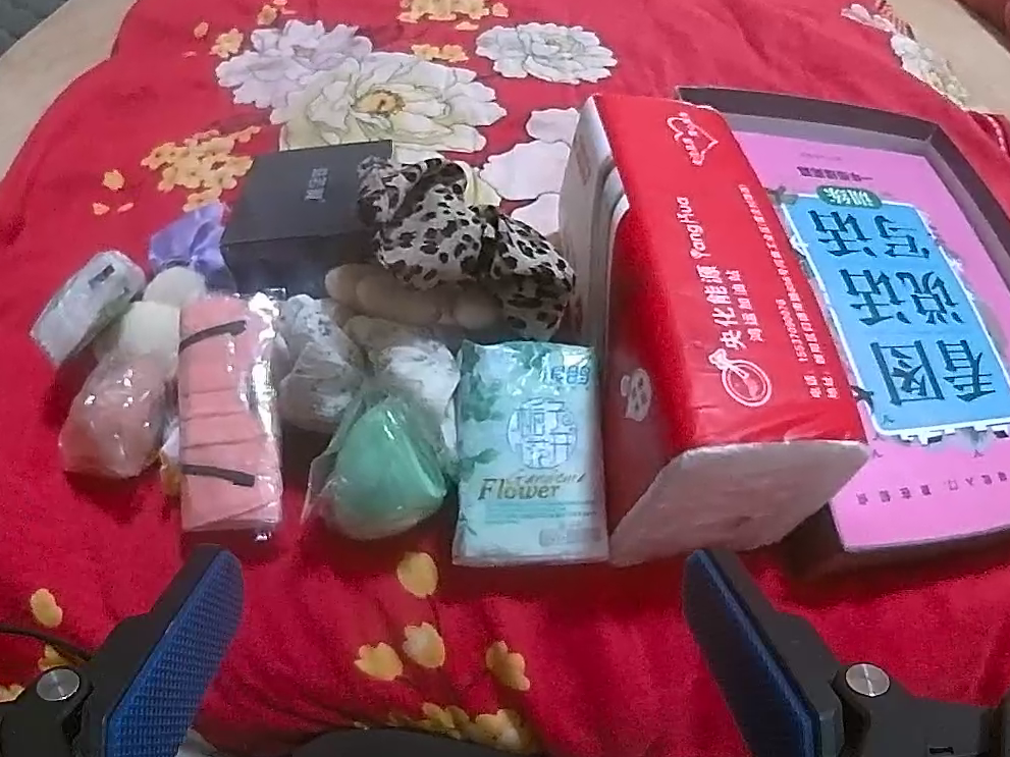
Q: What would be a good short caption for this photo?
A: Assorted household items on a red floral blanket
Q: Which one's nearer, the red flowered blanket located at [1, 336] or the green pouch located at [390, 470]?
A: The green pouch.
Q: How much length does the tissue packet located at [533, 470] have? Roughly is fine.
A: 77 millimeters.
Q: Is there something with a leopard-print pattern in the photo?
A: Yes, there is a leopard-print fabric item among the objects.
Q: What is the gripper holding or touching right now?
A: Nothing; its jaws are open and empty
